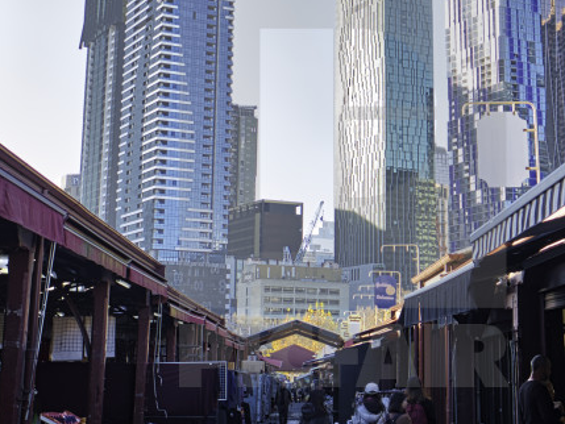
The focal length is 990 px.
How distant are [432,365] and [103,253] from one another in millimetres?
10811

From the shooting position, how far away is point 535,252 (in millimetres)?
12568

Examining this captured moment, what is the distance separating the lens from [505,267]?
13.0 meters

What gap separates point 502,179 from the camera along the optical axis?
28.5 m

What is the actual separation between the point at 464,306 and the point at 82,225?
5475mm

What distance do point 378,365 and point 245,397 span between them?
269 inches

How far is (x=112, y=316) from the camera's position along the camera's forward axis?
29.2 m

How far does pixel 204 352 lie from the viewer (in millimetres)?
42886

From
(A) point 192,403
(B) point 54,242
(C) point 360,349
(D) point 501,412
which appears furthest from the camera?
(C) point 360,349

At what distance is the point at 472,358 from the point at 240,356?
39.7 meters

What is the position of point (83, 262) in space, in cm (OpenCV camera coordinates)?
(-304, 76, 1557)

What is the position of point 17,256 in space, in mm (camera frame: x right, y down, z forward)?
(-3030, 487, 11684)

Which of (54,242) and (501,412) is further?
(501,412)

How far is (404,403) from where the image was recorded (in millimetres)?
16291

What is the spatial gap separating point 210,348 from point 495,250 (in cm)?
3404

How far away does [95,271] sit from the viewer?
1654 cm

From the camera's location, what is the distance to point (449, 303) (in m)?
14.8

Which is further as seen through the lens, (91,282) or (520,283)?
(91,282)

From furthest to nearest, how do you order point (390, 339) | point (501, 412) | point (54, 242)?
point (390, 339) > point (501, 412) > point (54, 242)

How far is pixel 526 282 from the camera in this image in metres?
13.2

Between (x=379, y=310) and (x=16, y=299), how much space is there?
51882 mm

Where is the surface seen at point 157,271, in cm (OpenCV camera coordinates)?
(-259, 122, 2103)
